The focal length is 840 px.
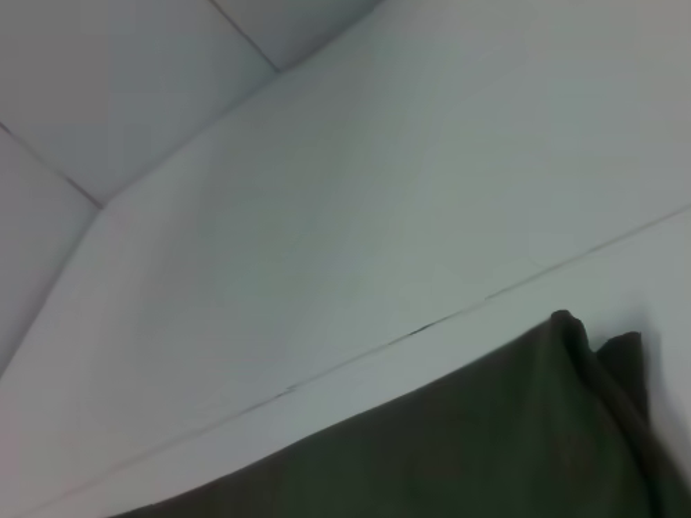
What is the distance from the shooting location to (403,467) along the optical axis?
1.377 feet

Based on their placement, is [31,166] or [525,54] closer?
[525,54]

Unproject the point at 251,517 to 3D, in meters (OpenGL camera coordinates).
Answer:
(-0.054, -0.148, -0.482)

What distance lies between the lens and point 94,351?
34.97 inches

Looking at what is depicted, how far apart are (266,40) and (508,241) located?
0.667 metres

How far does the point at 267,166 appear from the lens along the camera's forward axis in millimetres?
896

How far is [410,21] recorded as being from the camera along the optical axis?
34.64 inches

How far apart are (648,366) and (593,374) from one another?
2.3cm

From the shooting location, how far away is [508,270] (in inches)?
18.55

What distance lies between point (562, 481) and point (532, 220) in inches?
7.39

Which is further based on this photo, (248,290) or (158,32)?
(158,32)

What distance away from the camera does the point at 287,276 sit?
0.676m

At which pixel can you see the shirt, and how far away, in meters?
(416, 499), 0.398 meters

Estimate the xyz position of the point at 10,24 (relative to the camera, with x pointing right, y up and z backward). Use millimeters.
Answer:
(-438, 307, -1139)

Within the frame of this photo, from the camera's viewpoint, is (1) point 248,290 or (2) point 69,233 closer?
(1) point 248,290

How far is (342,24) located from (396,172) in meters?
0.430

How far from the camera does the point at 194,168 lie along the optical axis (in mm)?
1093

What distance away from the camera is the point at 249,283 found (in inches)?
28.35
